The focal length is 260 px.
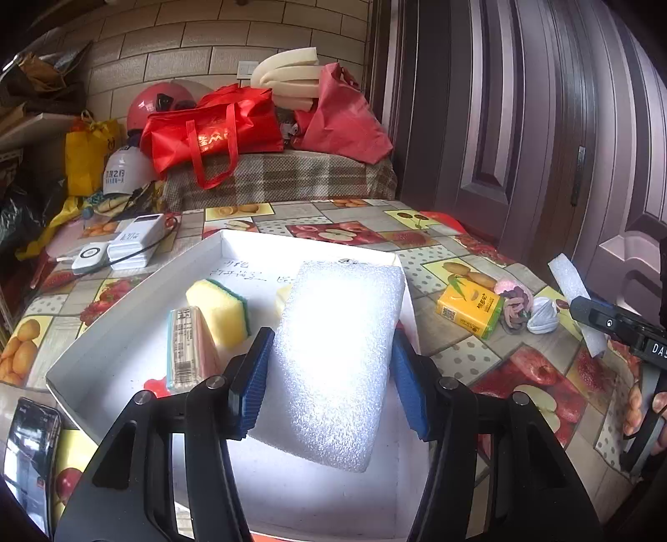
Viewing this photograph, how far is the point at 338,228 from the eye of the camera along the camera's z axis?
0.503m

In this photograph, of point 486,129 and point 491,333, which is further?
point 486,129

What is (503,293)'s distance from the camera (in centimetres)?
26.2

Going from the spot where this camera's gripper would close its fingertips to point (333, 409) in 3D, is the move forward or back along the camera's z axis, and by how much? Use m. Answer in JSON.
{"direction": "back", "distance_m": 0.042}

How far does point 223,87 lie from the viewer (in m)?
0.587

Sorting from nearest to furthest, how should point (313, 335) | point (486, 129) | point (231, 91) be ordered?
point (313, 335), point (231, 91), point (486, 129)

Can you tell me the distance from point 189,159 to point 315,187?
0.379 m

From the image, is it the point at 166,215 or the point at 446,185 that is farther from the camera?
the point at 446,185

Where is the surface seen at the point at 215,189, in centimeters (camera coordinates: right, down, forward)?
(-32.2, -23.3, 64.1)

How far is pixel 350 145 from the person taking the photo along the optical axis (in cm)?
70.4

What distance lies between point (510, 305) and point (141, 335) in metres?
0.382

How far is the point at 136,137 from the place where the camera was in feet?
1.770

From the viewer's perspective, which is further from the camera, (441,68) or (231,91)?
(441,68)

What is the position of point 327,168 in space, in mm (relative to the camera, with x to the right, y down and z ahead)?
(-8, -310, 725)

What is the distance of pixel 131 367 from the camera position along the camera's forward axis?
0.157 metres

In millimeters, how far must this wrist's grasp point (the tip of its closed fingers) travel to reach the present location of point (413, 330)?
90

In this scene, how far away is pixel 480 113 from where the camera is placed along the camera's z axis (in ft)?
2.127

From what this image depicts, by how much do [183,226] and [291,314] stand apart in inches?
18.00

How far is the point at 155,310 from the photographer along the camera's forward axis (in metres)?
0.221

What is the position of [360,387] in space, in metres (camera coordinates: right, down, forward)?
(0.012, 0.044, 0.092)

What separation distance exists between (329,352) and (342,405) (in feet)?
0.074

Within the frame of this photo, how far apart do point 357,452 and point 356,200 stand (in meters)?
0.662

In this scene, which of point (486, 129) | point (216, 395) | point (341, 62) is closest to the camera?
point (216, 395)

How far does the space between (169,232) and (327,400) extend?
1.540ft

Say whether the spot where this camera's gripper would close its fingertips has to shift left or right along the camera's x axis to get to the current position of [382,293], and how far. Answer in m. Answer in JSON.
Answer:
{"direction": "right", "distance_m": 0.024}

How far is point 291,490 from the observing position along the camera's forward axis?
106mm

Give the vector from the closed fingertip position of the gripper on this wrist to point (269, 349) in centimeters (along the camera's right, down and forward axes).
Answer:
(-2.6, -0.2, -2.7)
